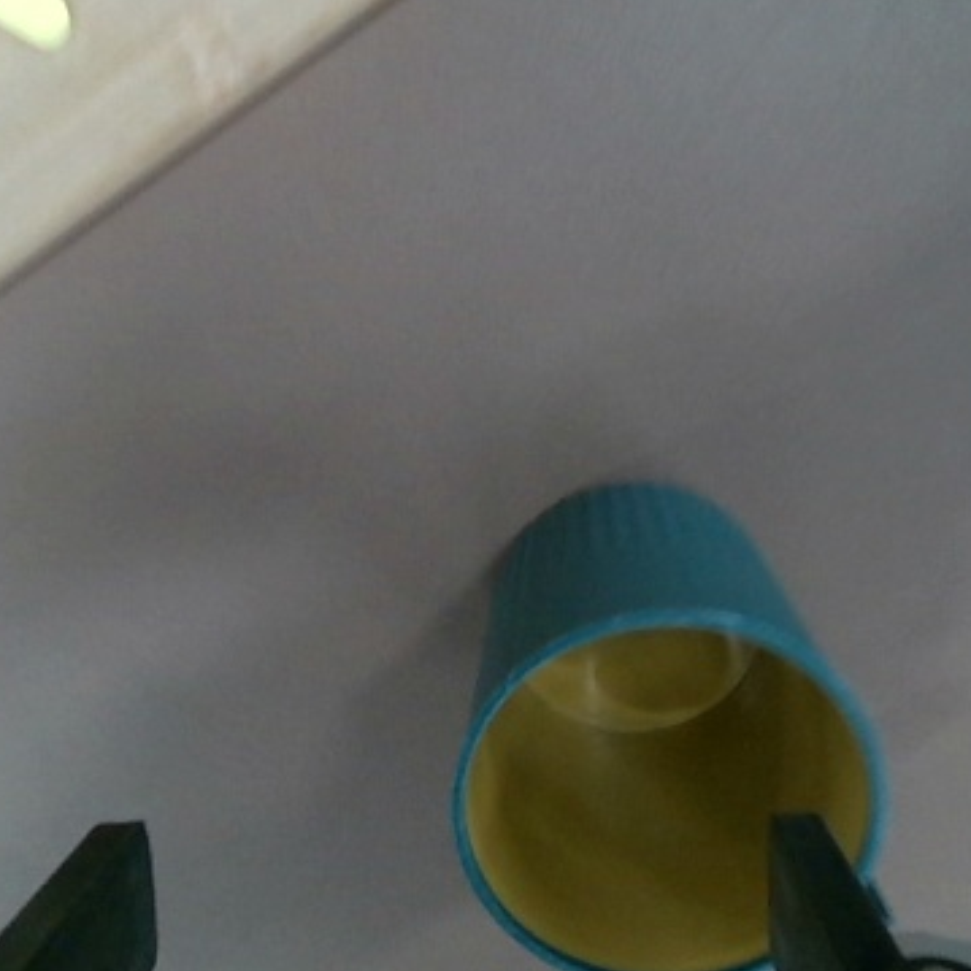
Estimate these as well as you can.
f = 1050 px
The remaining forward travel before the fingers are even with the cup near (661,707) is 110 millimeters.
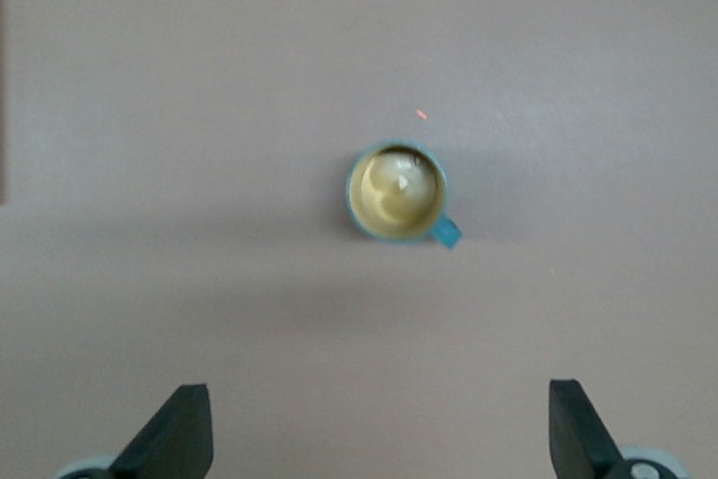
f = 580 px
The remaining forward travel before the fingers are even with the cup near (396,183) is 395 millimeters.
